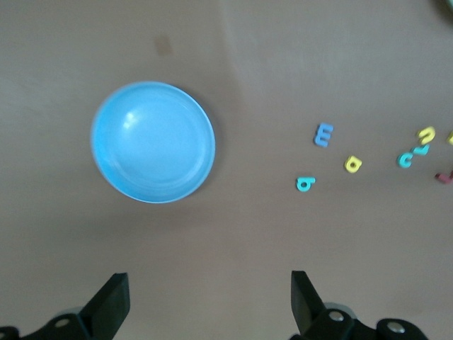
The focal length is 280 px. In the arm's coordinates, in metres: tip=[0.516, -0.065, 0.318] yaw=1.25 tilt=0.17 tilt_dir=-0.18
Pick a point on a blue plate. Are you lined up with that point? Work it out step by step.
Blue plate: pixel (153, 141)
Spot straight below the gripper: (218, 161)
Gap right in the image: about -0.108 m
Gap up in the image: about 0.038 m
Image right, in the arm's axes = (cos(yaw), sin(yaw)) = (cos(1.25), sin(1.25)) = (0.315, 0.949)
Image up, in the arm's axes = (-sin(yaw), cos(yaw)) = (-0.949, 0.315)
Move = gap right * image right + gap up * image up = -0.108 * (0.315, 0.949) + 0.038 * (-0.949, 0.315) = (-0.070, -0.091) m
Goal = tip + move = (0.516, -0.065) + (-0.070, -0.091) = (0.446, -0.156) m
Distance to move = sqrt((-0.070)^2 + (-0.091)^2) = 0.115 m
Lined up (within 0.02 m)? 0.115 >= 0.02, so no
